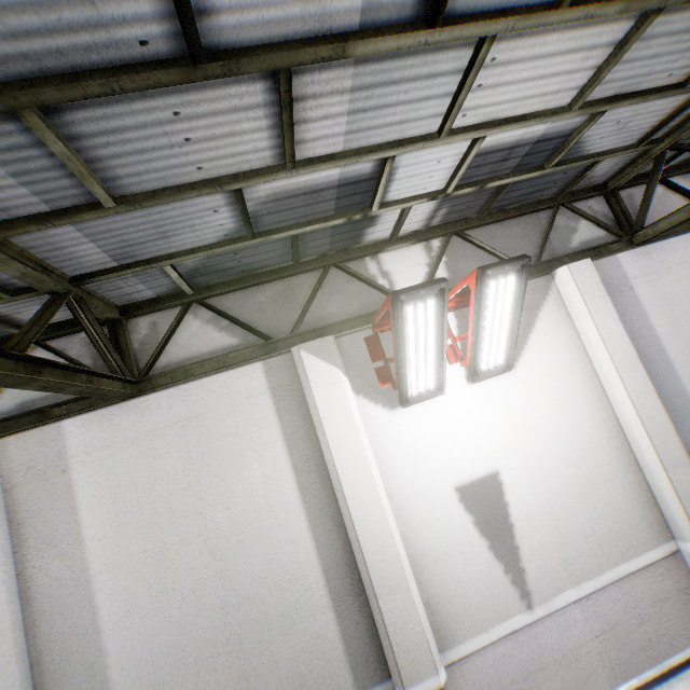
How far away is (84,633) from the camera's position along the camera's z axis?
11.9 feet

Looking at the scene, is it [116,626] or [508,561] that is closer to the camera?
[116,626]

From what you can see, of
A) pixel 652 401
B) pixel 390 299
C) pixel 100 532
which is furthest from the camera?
pixel 652 401

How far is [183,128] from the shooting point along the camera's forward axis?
7.57 feet

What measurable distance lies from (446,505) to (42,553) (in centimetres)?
457

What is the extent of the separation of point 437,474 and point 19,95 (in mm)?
4814

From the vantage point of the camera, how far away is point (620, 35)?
108 inches

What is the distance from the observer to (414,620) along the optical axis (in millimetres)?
3773

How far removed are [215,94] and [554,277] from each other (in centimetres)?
495

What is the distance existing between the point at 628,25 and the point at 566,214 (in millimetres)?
3116

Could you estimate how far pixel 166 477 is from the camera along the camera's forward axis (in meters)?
4.01

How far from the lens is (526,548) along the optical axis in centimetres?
429

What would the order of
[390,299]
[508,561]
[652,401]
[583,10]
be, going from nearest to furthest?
[583,10], [390,299], [508,561], [652,401]

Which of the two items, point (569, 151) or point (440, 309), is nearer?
point (440, 309)

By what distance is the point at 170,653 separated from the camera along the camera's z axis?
366cm

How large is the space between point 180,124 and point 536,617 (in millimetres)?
6087

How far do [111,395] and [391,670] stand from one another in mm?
4215

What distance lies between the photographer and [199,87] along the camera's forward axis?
2084 mm

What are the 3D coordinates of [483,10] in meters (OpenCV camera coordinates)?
(0.88, -2.13, 2.19)

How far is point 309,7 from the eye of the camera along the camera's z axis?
1.86 m

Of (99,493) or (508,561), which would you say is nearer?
(99,493)

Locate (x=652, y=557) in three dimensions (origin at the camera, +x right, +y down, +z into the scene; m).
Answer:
(3.96, 2.74, 4.43)

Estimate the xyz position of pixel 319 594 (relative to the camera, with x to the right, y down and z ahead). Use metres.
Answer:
(-0.29, 2.84, 3.93)
